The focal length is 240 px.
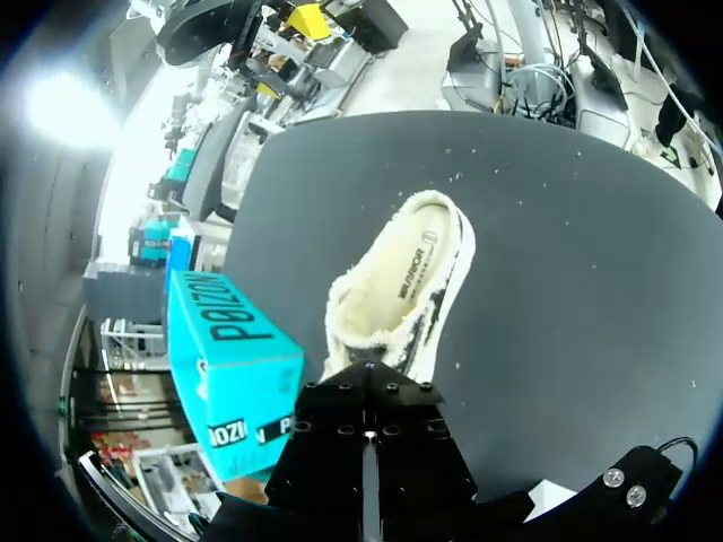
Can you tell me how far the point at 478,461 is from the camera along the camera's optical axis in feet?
0.593

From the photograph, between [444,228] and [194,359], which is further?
[194,359]

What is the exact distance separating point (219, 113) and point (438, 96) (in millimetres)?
4261

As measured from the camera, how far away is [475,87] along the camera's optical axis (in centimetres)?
63.1

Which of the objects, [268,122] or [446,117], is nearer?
[446,117]

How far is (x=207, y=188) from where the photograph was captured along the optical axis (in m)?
0.905

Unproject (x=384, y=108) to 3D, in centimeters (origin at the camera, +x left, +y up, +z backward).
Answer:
(-10.4, 108.5, -125.6)

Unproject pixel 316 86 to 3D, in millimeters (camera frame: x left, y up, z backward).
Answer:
(467, 1736, -1614)

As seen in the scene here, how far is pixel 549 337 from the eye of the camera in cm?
16.6

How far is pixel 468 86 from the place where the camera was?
642 mm

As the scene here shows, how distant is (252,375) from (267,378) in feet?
0.090

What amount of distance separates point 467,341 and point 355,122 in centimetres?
36.6

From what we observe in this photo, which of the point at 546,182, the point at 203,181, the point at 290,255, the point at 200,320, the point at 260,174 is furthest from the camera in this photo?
the point at 203,181

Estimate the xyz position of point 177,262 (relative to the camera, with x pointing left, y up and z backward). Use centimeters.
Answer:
(108.7, 8.7, -104.3)

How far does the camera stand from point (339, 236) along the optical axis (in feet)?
1.061

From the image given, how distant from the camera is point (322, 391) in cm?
8.1

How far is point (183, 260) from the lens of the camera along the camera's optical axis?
1060mm

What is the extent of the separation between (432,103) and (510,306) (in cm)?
136.5

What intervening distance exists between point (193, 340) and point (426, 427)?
2.309ft

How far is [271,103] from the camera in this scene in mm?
2236

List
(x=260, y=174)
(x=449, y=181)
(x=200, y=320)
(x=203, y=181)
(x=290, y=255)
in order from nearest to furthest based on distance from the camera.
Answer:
(x=449, y=181) → (x=200, y=320) → (x=290, y=255) → (x=260, y=174) → (x=203, y=181)

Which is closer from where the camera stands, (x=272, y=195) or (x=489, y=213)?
(x=489, y=213)

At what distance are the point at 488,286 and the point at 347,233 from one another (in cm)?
19.1
